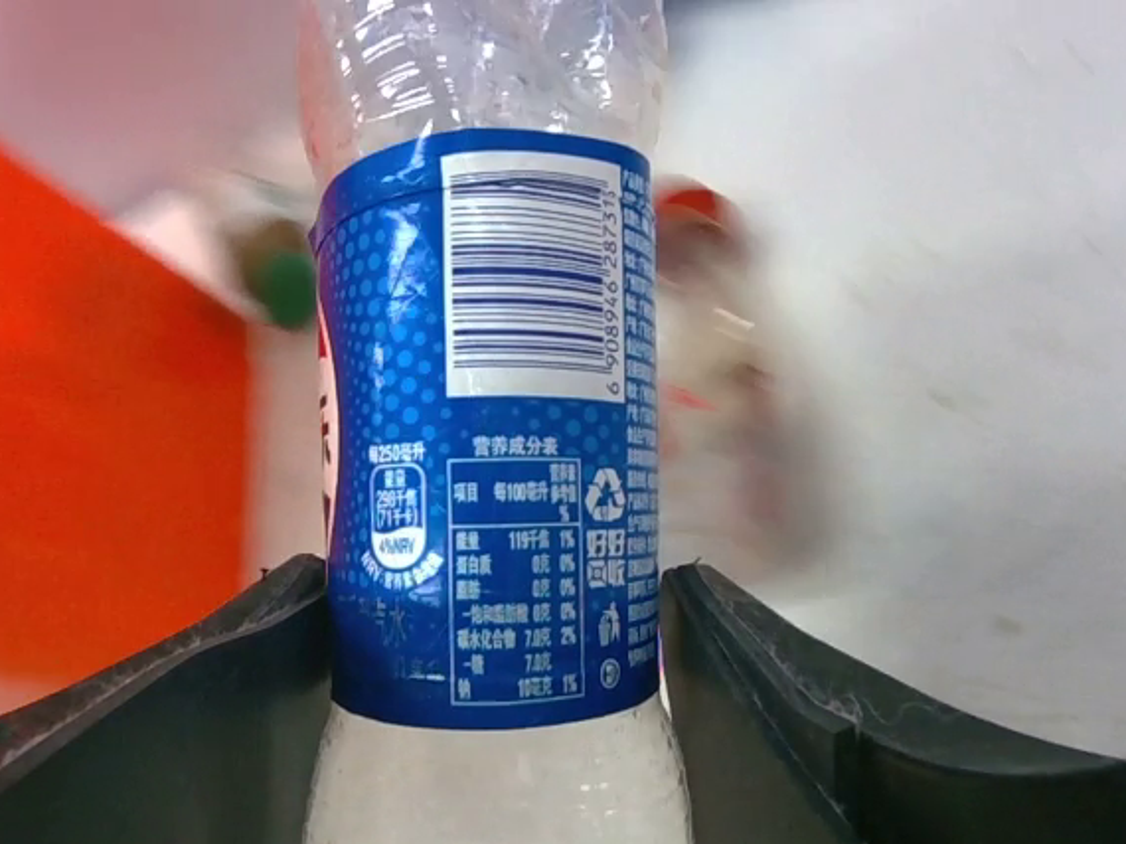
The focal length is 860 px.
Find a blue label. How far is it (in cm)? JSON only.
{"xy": [481, 236], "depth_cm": 11.4}
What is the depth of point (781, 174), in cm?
33.9
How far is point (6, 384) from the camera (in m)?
0.344
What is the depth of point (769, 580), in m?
0.283
